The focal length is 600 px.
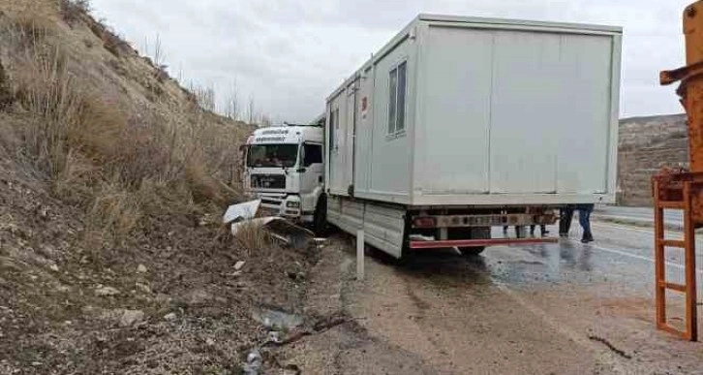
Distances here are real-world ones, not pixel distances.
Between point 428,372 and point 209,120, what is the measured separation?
1335 centimetres

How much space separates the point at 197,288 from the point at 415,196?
9.41ft

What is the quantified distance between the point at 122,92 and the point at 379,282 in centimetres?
1065

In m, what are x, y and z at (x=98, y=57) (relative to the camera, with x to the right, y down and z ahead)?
(-7.78, -3.99, 18.42)

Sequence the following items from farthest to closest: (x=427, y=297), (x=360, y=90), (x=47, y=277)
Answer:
(x=360, y=90) → (x=427, y=297) → (x=47, y=277)

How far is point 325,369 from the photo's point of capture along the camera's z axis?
185 inches

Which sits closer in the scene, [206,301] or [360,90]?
[206,301]

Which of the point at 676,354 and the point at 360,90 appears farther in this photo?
the point at 360,90

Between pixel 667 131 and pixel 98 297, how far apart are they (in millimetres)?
36189

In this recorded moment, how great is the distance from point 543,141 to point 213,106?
40.5ft

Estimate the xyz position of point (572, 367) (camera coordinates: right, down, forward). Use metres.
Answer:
(1.75, 1.42, 4.73)

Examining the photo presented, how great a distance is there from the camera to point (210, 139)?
15734mm

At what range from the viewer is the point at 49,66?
29.9ft

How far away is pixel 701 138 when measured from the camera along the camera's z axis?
4938mm

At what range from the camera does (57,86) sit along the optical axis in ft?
28.0

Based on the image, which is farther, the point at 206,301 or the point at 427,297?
the point at 427,297

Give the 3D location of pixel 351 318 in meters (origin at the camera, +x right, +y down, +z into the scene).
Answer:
(0.01, 1.36, 6.26)

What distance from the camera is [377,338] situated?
5.56 m

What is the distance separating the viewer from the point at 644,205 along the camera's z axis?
95.4ft

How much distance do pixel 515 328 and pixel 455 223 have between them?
2435mm

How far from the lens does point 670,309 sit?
6883 millimetres

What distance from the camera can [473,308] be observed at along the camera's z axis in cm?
678

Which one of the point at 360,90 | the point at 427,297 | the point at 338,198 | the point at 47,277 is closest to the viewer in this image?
the point at 47,277
